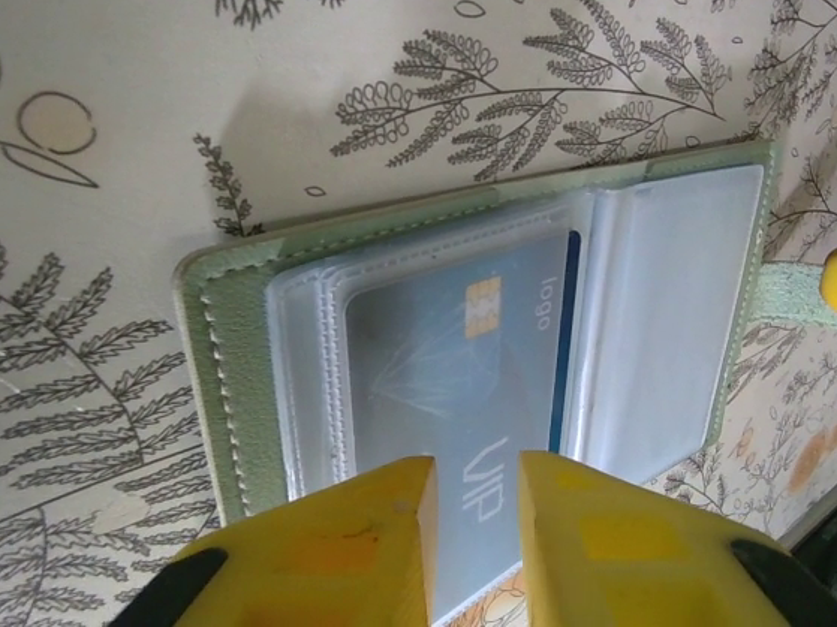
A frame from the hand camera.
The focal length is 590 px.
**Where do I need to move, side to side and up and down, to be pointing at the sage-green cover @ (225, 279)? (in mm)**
37 mm to the left and 33 mm up, roughly.

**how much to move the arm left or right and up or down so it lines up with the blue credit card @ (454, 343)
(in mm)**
I'd say 4 mm to the left and 13 mm up.

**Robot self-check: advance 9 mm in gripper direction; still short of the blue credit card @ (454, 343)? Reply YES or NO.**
YES.

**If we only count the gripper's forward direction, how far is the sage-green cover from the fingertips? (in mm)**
6 mm ahead.

